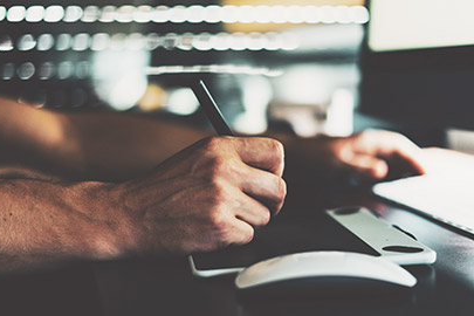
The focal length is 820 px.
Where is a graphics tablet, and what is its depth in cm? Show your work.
Position in the image: (317, 238)
Edge pixels: (189, 259), (434, 252)
Size in the image = sqrt((434 - 189)^2 + (259 - 252)^2) = 245 px
Physical size: about 17.8 cm
Distance = focal length * physical size / size in the image = 820 * 17.8 / 245 = 59.6 cm
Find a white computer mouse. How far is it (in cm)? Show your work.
Position in the image: (324, 268)
Edge pixels: (238, 275), (406, 270)
Size in the image = sqrt((406 - 238)^2 + (275 - 270)^2) = 168 px
Physical size: about 10.1 cm
Distance = focal length * physical size / size in the image = 820 * 10.1 / 168 = 49.3 cm
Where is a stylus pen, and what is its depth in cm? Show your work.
Position in the image: (211, 109)
Edge pixels: (196, 83), (227, 135)
Size in the image = sqrt((227 - 196)^2 + (135 - 83)^2) = 61 px
Physical size: about 4.9 cm
Distance = focal length * physical size / size in the image = 820 * 4.9 / 61 = 65.9 cm
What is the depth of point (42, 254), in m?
0.587
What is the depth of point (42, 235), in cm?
59.1
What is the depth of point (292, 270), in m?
0.489
